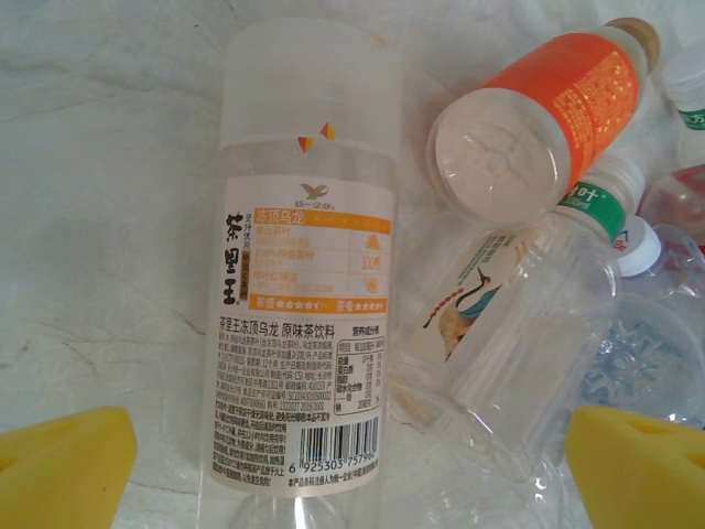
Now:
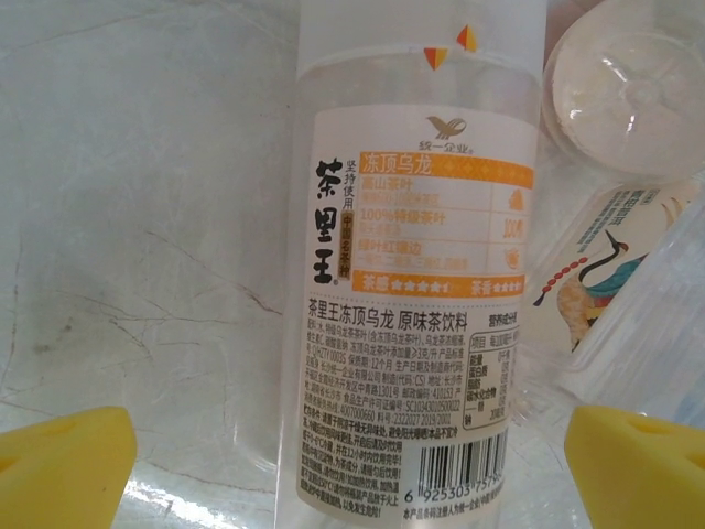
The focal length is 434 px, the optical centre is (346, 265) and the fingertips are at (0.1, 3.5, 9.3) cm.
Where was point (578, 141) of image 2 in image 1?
[457, 197]
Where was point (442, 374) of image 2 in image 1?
[315, 371]
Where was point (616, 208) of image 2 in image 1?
[486, 250]
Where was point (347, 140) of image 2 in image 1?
[246, 199]
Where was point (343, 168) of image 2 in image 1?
[243, 219]
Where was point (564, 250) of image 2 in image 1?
[448, 283]
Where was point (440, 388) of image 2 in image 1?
[314, 382]
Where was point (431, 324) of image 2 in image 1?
[306, 333]
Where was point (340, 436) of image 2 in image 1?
[241, 422]
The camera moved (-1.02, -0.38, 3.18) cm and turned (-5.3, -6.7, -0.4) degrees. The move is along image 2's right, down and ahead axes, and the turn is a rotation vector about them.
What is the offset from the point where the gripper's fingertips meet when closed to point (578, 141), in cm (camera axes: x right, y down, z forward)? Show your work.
Match in image 1: (457, 197)
Lens distortion: small
Corrected for the turn = (457, 197) rotated by (5.3, 6.7, 0.4) degrees = (516, 153)
Shift in x = 516 - 578 = -62 px
Pixels from centre = 516 - 346 = 170 px
Depth = (focal length · move right - pixels from centre · move ahead) / shift = (434 · (-1.02) - 170 · 3.18) / (-62) = (-442.68 - 540.6) / (-62) = -983.28 / (-62) = 15.9 cm
Right of the camera = (x - centre x) · depth / focal length = (578 - 346) · 15.9 / 434 = 8.5 cm
Down from the camera = (y - centre y) · depth / focal length = (141 - 265) · 15.9 / 434 = -4.5 cm
From the fingertips = (right, down, depth) - fingertips = (8.5, -4.5, 15.9) - (0.1, 3.5, 9.3) = (8.4, -8.0, 6.6) cm
Between the fingers? no
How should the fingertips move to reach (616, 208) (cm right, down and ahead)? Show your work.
Match in image 1: (486, 250)
Lens distortion: small
Corrected for the turn = (486, 250) rotated by (5.3, 6.7, 0.4) degrees = (546, 209)
Shift in x = 546 - 616 = -70 px
Pixels from centre = 546 - 346 = 200 px
Depth = (focal length · move right - pixels from centre · move ahead) / shift = (434 · (-1.02) - 200 · 3.18) / (-70) = (-442.68 - 636) / (-70) = -1078.68 / (-70) = 15.4 cm
Right of the camera = (x - centre x) · depth / focal length = (616 - 346) · 15.4 / 434 = 9.6 cm
Down from the camera = (y - centre y) · depth / focal length = (208 - 265) · 15.4 / 434 = -2.0 cm
From the fingertips = (right, down, depth) - fingertips = (9.6, -2.0, 15.4) - (0.1, 3.5, 9.3) = (9.5, -5.5, 6.1) cm
Between the fingers? no
